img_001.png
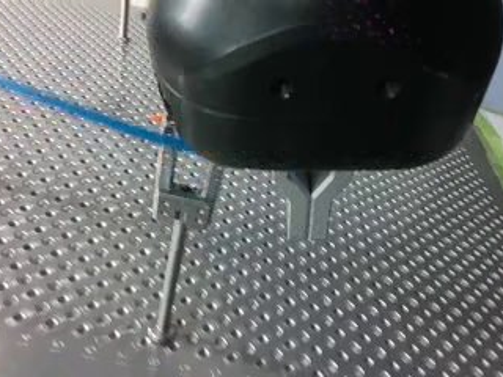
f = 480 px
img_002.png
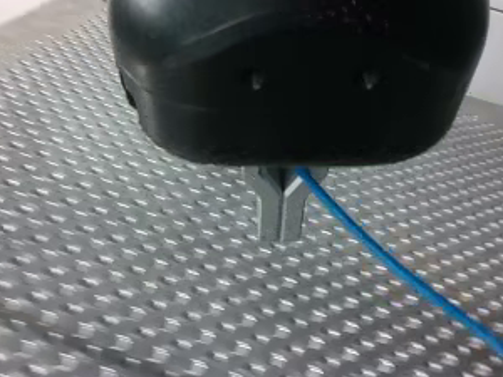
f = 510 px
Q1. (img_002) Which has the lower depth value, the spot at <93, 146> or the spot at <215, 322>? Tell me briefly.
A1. the spot at <215, 322>

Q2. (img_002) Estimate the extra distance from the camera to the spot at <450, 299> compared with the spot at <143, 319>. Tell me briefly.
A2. By about 0.072 metres.

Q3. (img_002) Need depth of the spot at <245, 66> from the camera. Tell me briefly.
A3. The camera is 0.079 metres from the spot at <245, 66>.

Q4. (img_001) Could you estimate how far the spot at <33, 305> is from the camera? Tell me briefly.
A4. 0.321 metres.

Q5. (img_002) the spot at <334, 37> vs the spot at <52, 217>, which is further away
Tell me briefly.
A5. It would be the spot at <52, 217>.

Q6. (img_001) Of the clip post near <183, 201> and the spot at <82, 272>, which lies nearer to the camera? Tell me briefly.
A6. The clip post near <183, 201> is closer.

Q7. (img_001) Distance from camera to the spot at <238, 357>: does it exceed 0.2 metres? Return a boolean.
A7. True

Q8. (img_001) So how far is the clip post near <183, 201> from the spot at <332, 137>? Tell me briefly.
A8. Around 0.173 metres.

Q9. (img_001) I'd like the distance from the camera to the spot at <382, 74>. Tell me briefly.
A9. 0.078 metres, roughly.

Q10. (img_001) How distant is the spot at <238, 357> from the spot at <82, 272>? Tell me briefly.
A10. ~0.128 metres

